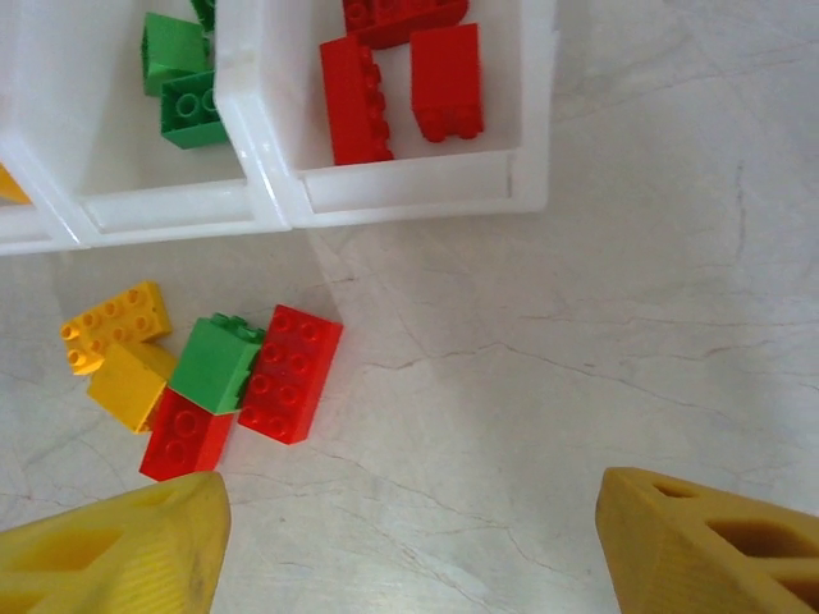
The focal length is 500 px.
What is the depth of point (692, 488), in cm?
8.0
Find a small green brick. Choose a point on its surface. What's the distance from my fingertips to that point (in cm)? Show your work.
Where the fingertips would meet: pixel (411, 498), depth ≈ 9.3 cm
Small green brick: pixel (192, 124), depth ≈ 27.3 cm
Forward = object depth − fingertip depth = 27.3 − 9.3 = 18.0 cm
Right of the fingertips ≈ -11.7 cm
Down from the fingertips ≈ -13.6 cm
Total distance = √(forward² + right² + down²) = √(18.0² + (-11.7)² + (-13.6)²) = 25.4 cm
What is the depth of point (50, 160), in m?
0.241
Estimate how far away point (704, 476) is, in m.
0.217
